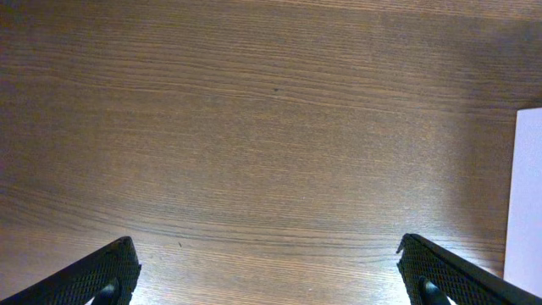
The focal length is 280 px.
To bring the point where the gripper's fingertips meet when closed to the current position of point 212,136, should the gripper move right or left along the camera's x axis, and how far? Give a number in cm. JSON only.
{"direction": "left", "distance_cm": 6.6}

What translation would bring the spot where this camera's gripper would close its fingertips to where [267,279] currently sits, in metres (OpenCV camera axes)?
(-0.005, 0.111, 0.219)

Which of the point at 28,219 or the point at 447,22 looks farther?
the point at 28,219

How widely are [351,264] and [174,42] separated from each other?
31.6cm

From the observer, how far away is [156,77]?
1.005 ft

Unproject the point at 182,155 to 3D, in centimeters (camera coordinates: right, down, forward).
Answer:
(-10.1, 0.3, 31.0)

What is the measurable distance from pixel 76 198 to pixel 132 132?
10.5 cm

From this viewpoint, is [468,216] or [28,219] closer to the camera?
[468,216]

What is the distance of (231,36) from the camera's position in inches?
11.78

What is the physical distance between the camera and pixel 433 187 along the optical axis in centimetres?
29.7

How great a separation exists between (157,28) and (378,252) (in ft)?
1.149

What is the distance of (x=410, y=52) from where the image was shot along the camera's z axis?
0.951 feet

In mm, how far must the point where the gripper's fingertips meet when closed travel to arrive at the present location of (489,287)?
60

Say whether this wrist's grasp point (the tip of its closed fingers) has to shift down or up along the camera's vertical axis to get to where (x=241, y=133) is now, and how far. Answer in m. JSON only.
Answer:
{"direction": "up", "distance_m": 0.055}

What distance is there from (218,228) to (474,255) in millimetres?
285

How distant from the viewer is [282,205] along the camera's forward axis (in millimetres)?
307

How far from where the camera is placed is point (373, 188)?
11.84 inches

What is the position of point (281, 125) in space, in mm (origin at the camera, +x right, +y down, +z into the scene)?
(10, -30, 302)

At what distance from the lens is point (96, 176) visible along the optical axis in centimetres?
31.7

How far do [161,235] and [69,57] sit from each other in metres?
0.230

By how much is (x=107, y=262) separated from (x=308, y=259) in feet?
0.865

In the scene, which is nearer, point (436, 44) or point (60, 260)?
point (436, 44)

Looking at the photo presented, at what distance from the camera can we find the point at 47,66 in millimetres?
313

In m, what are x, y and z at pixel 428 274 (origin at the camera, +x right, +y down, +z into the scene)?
(0.045, 0.035, 0.079)

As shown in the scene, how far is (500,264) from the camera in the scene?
11.75 inches
